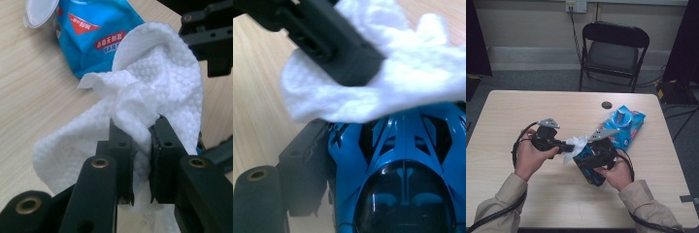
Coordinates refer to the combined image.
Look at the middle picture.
quick q: the wipe at (411,73) under 1 inch from the cam?

no

How far would I have to move to get from the surface at (364,19) to the blue toy car at (406,160) in a straight line? Measure in inches. A rough figure will do. Spell it out.

two inches

From where the camera stands, is the surface at (245,78) or the surface at (381,109) closer?

the surface at (381,109)

depth from camera for the surface at (321,188)
Measure in inches. A rough figure will do. Spell it out.

three inches

Find the real distance, not the image one, between the surface at (246,78) and the wipe at (411,73). Measure in inches. A rough figure will do. Spell it out.

eleven inches

Between the surface at (344,78) and the surface at (246,78), how much farther out is the latter? Measure in inches. A rough figure will do. Spell it out.

nine inches

